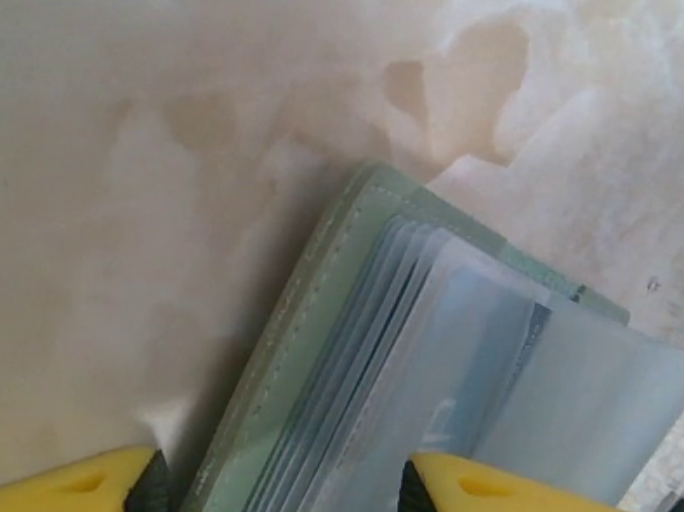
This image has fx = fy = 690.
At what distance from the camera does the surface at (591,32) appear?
about 13.9 centimetres
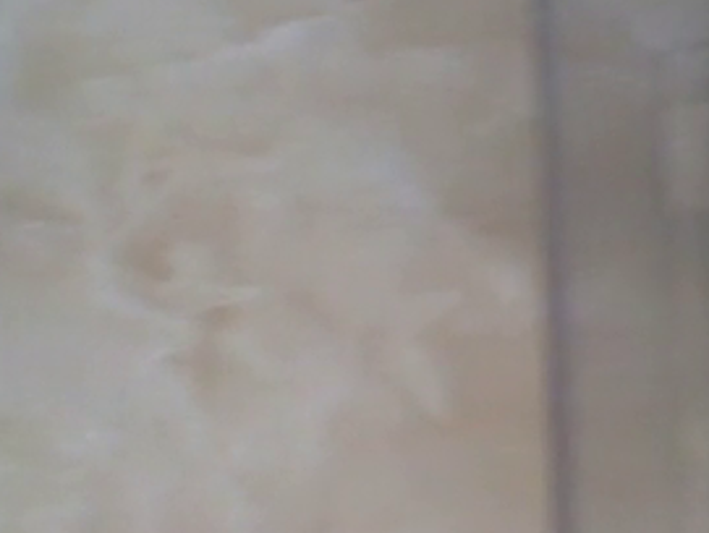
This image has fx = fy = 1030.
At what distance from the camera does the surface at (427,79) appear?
about 21.8 centimetres
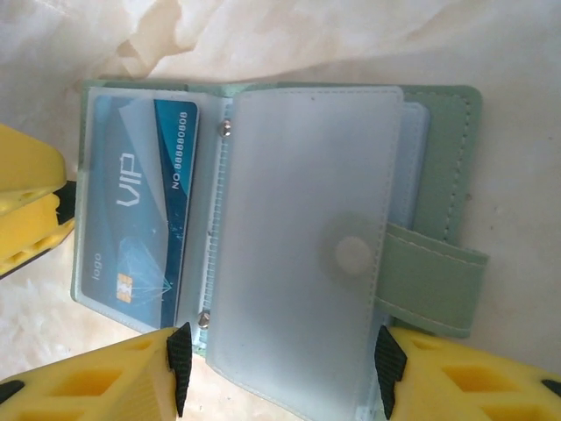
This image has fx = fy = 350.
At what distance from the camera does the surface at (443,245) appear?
about 8.2 centimetres
